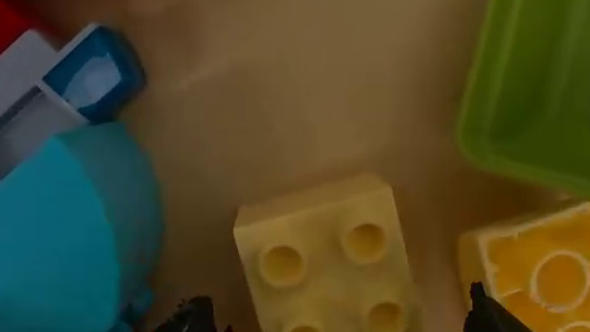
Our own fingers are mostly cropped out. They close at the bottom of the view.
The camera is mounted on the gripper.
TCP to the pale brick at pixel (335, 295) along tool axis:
0.6 cm.
